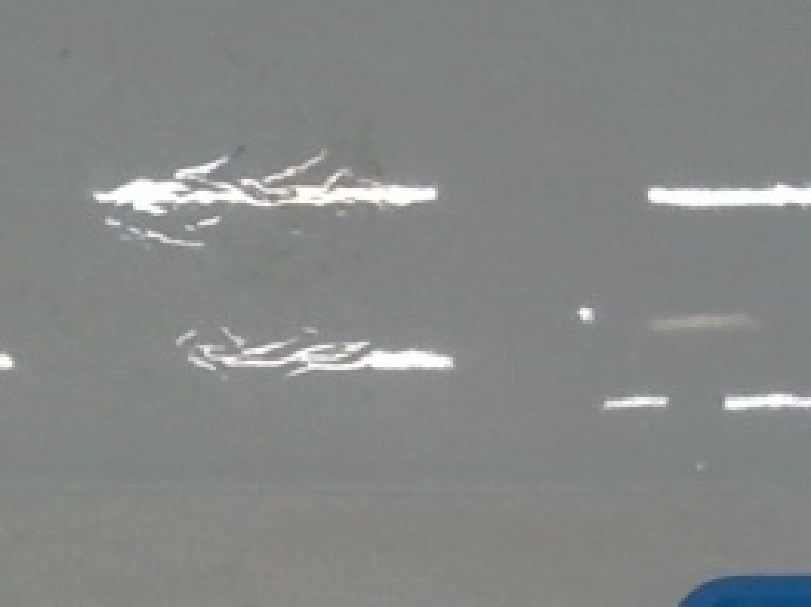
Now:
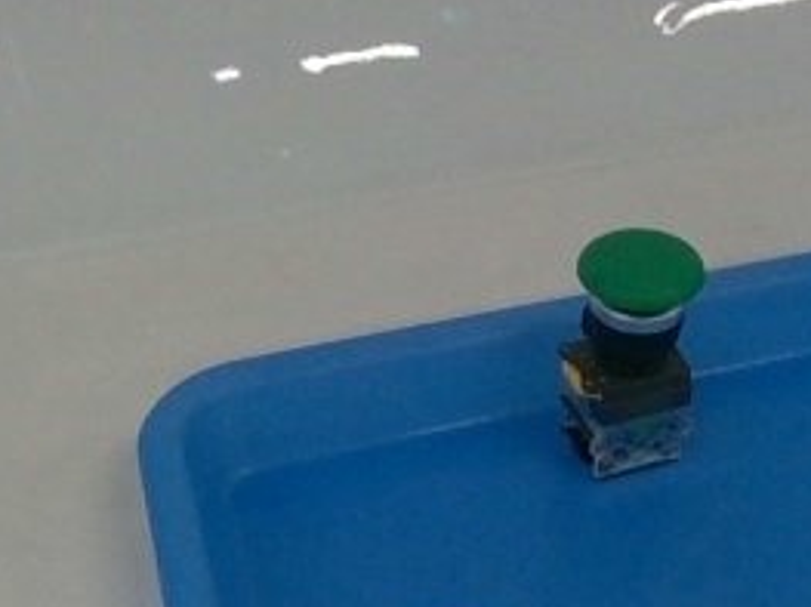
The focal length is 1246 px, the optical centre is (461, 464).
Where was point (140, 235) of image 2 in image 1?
[654, 487]
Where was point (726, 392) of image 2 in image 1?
out of view
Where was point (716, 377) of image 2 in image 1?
out of view
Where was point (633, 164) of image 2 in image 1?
out of view
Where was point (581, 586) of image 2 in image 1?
out of view
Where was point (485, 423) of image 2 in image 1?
out of view
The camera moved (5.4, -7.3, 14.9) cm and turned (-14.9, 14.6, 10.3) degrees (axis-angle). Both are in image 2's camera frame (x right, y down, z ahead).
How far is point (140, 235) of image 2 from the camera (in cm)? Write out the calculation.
In image 1: (654, 487)
Lens distortion: small
Corrected for the turn = (654, 487) rotated by (14.9, -14.6, -10.3) degrees = (307, 151)
Disparity in x = 307 - 140 = 167 px
Pixels from centre = 307 - 461 = -154 px
Depth = (focal length * move right - pixels from centre * move ahead) / disparity = (1246 * 5.4 - (-154) * 14.9) / 167 = (6728.4 - (-2294.6)) / 167 = 9023 / 167 = 54.0 cm
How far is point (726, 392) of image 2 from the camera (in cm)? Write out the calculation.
In image 1: out of view, so can't triangulate
Estimated depth: about 44.6 cm
